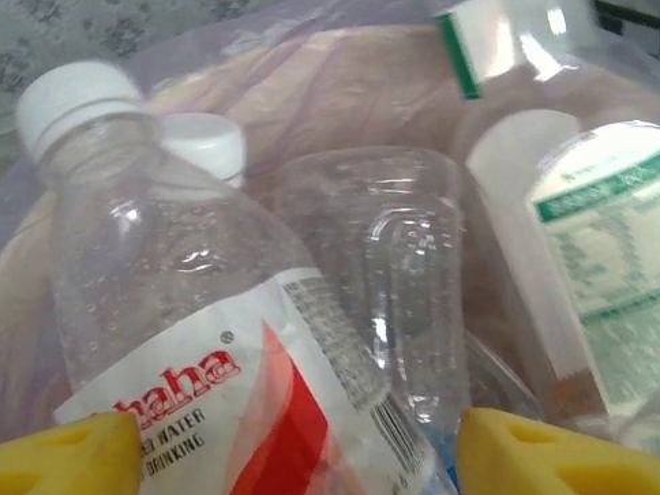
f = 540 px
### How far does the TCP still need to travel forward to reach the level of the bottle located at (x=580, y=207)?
2.8 in.

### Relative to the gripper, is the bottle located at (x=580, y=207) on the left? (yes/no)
No.

